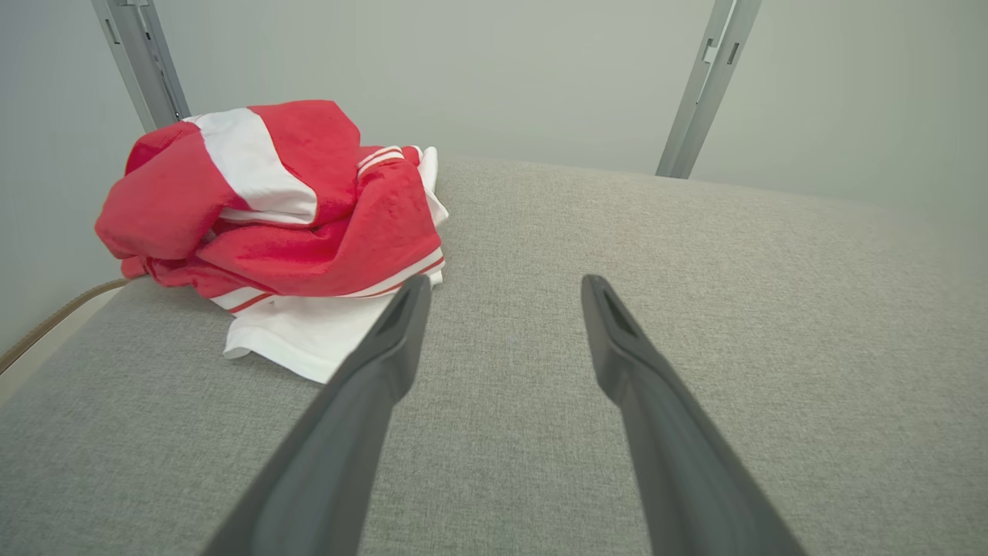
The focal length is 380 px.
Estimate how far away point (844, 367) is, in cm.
24.2
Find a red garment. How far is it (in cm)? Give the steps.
Pixel: (258, 209)
Edge pixels: (96, 226), (422, 188)
Apparent size = √((422 − 96)² + (226 − 188)²) = 328 px
Actual size ≈ 19.4 cm
Depth = focal length × actual size / apparent size = 380 × 19.4 / 328 = 22.5 cm
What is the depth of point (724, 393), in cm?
22.3
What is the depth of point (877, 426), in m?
0.213
